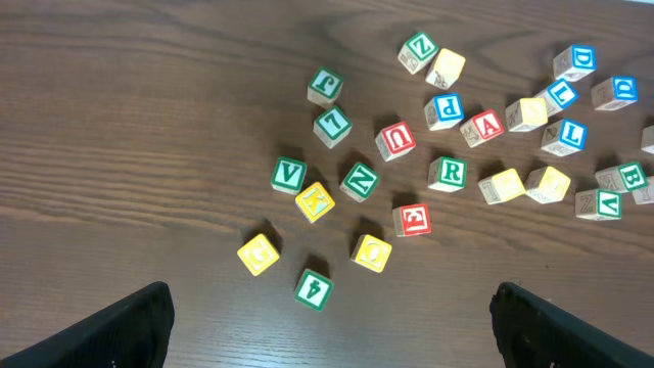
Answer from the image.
Q: Where along the depth axis is the yellow block at pixel (x=372, y=251), counting from the camera? Reply in plain English.
A: It's roughly 331 mm from the lens.
Q: Depth-wise, which is further back, the point at (x=132, y=280) or the point at (x=508, y=302)? Reply in plain English.
A: Farther: the point at (x=132, y=280)
Q: In this picture, how far from the camera is the point at (x=621, y=37)? Reply in plain English.
A: 443 mm, roughly.
